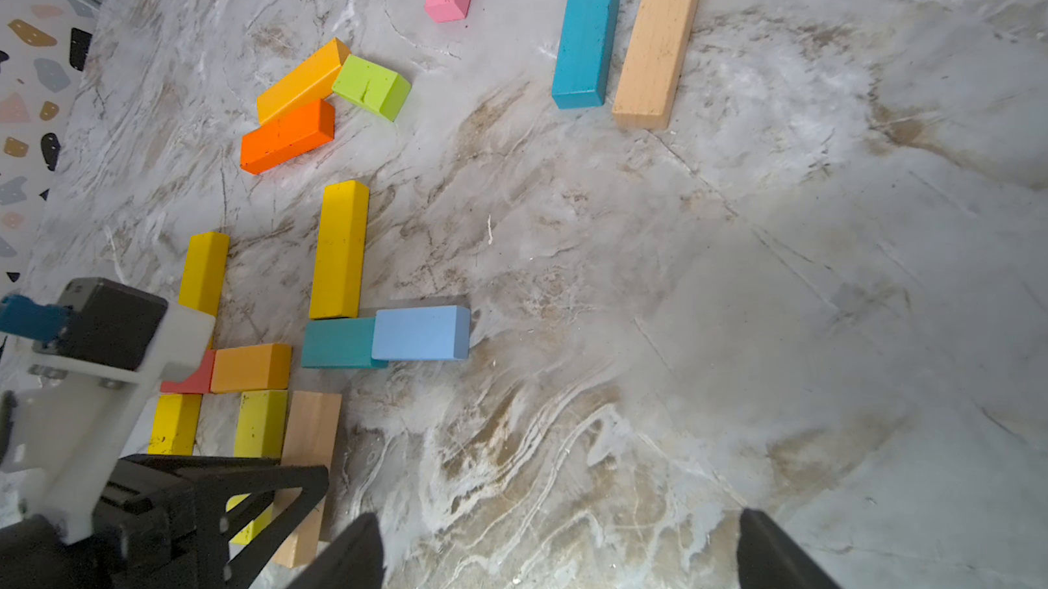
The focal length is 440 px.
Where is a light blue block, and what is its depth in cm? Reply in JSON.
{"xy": [586, 43], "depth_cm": 25.8}
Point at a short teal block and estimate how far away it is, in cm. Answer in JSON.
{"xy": [335, 341], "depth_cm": 27.9}
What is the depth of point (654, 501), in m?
0.205
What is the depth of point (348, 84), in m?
0.329
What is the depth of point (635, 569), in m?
0.202
